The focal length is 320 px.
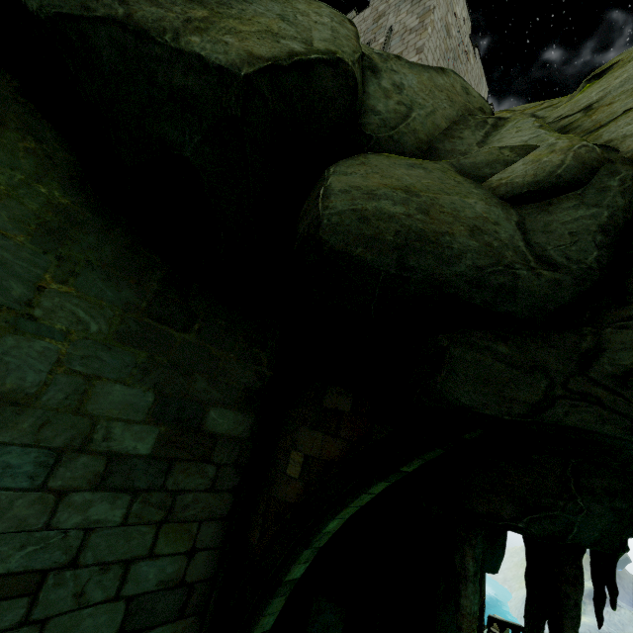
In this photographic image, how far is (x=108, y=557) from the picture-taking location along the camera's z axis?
4059 millimetres

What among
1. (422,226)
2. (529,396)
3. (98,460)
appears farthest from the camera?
(98,460)

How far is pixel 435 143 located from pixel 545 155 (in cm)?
137

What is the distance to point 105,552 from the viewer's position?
404cm

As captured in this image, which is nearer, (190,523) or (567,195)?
(567,195)

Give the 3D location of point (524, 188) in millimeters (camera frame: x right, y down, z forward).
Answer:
(2293, -1411, 3486)

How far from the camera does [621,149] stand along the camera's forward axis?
341 cm

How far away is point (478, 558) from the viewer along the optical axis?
4.36 m

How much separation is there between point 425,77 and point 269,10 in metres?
2.35

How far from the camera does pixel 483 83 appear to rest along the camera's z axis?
15.6 m

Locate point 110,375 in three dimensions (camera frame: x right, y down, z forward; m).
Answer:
(-2.68, 0.77, 4.12)

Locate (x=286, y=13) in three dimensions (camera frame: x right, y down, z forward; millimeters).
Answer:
(-327, -3281, 3426)

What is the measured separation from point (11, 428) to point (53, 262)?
1.88 metres

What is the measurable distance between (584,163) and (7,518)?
7197 mm

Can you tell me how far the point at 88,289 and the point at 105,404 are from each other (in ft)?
4.84

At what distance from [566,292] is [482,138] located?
2450 millimetres

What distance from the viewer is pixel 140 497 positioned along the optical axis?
172 inches

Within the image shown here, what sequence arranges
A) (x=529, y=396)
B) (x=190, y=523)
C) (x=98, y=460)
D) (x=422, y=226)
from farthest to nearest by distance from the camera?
1. (x=190, y=523)
2. (x=98, y=460)
3. (x=529, y=396)
4. (x=422, y=226)

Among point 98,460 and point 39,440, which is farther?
point 98,460

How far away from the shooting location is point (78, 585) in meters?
3.82

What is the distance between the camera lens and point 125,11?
9.33ft

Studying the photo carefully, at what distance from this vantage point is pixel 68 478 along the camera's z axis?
3771 mm

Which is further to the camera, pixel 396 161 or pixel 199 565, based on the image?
pixel 199 565
